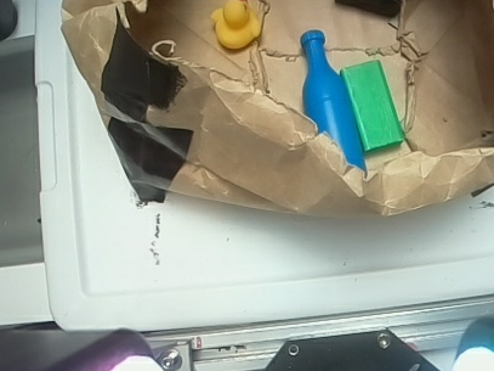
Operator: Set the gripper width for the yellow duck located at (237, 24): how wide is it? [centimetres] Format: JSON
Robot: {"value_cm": 3.1}
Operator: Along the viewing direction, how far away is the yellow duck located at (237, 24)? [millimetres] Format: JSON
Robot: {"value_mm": 276}
